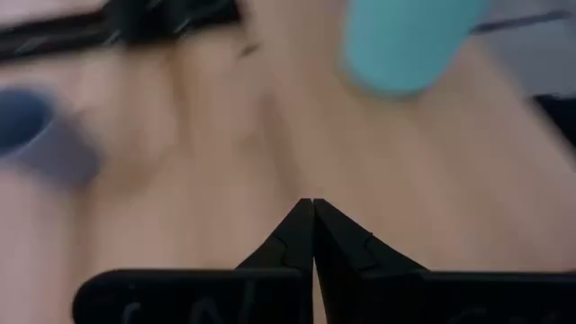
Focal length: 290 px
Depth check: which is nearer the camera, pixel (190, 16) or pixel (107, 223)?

Pixel (107, 223).

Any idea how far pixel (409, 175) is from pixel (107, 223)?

32.5 cm.

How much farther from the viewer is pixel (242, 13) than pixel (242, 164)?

13.1 cm.

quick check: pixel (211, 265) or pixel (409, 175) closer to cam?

Pixel (409, 175).

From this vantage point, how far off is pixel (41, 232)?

32.5 cm.

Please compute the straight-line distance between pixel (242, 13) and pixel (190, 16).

8.8 cm.

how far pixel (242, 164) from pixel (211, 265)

12.7 cm.

